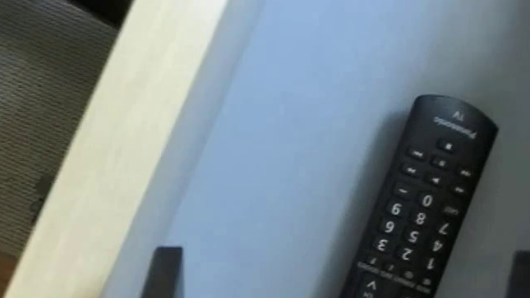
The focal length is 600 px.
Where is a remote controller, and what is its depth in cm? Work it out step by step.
Location: (399, 245)
Endpoints: (361, 242), (443, 273)
Size in the image = √((443 - 361)² + (273 - 242)²) = 88 px
Physical size ≈ 4.8 cm
Distance from the camera = focal length · physical size / size in the image = 600 · 4.8 / 88 = 32.7 cm
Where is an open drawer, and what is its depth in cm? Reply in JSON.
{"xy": [128, 113], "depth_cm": 16.6}
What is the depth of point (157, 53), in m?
0.167
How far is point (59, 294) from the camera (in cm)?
16.3
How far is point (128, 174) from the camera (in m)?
0.166
